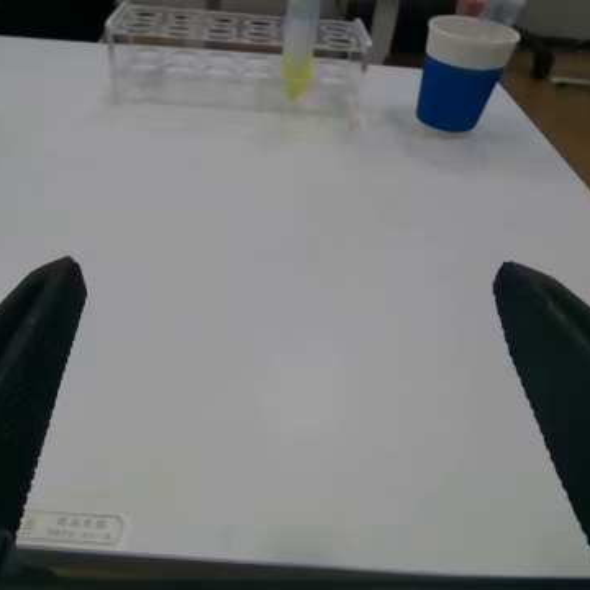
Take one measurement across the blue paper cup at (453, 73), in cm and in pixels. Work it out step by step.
True size ≈ 6.5 cm
Edges: (423, 69), (497, 80)
Size in the image = √((497 - 423)² + (80 - 69)²) = 75 px
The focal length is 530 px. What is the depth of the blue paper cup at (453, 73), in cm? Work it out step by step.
Depth = focal length · true size / size in the image = 530 · 6.5 / 75 = 45.9 cm
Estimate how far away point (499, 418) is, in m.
0.272
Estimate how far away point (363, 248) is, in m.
0.370
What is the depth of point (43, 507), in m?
0.224
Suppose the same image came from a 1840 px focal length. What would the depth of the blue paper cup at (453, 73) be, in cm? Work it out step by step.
Depth = focal length · true size / size in the image = 1840 · 6.5 / 75 = 159.5 cm
